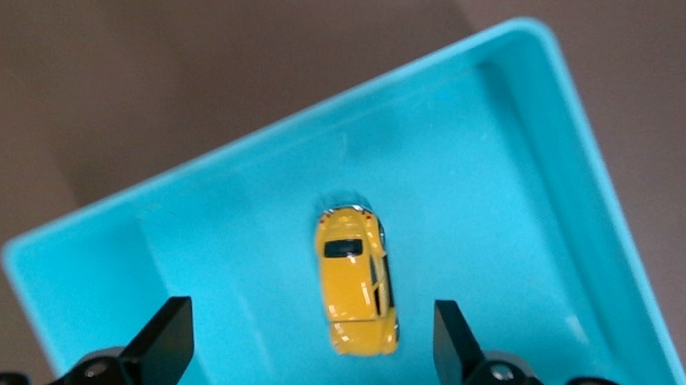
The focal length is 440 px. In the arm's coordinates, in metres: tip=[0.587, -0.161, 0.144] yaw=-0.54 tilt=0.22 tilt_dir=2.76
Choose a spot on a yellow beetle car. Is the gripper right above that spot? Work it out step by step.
Yellow beetle car: pixel (349, 238)
Where the gripper would land: (372, 210)
Error right in the picture ≈ -0.012 m
Error up in the picture ≈ -0.014 m
Picture right, in the arm's axes = (cos(yaw), sin(yaw)) = (cos(-0.54), sin(-0.54)) = (0.858, -0.514)
Picture up, in the arm's axes = (-sin(yaw), cos(yaw)) = (0.514, 0.858)
Move = error right × picture right + error up × picture up = -0.012 × (0.858, -0.514) + (-0.014) × (0.514, 0.858) = (-0.017, -0.006) m
Target = tip + move = (0.587, -0.161) + (-0.017, -0.006) = (0.570, -0.167) m
Length of the move = √((-0.017)² + (-0.006)²) = 0.018 m
Lined up (within 0.02 m)? 0.018 < 0.02, so yes
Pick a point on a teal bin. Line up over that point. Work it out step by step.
Teal bin: pixel (465, 146)
Where the gripper would land: (372, 210)
Error right in the picture ≈ 0.060 m
Error up in the picture ≈ 0.042 m
Picture right, in the arm's axes = (cos(yaw), sin(yaw)) = (cos(-0.54), sin(-0.54)) = (0.858, -0.514)
Picture up, in the arm's axes = (-sin(yaw), cos(yaw)) = (0.514, 0.858)
Move = error right × picture right + error up × picture up = 0.060 × (0.858, -0.514) + 0.042 × (0.514, 0.858) = (0.073, 0.005) m
Target = tip + move = (0.587, -0.161) + (0.073, 0.005) = (0.660, -0.156) m
Length of the move = √(0.073² + 0.005²) = 0.073 m
Lined up before the move (within 0.02 m)? 0.073 ≥ 0.02, so no
